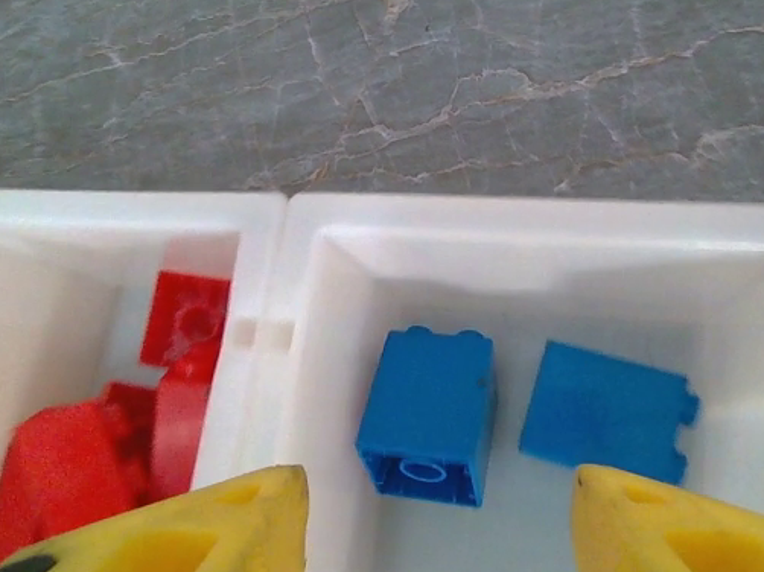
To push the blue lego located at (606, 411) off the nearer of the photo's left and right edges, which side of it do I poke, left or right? Left
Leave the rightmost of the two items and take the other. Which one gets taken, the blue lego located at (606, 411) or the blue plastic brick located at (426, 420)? The blue plastic brick
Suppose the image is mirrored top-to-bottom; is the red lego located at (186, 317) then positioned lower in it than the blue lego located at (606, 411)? Yes
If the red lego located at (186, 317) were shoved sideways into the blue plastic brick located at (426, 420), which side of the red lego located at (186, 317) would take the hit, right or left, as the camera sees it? Right
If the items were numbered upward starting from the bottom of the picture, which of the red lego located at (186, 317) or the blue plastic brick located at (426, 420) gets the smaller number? The blue plastic brick
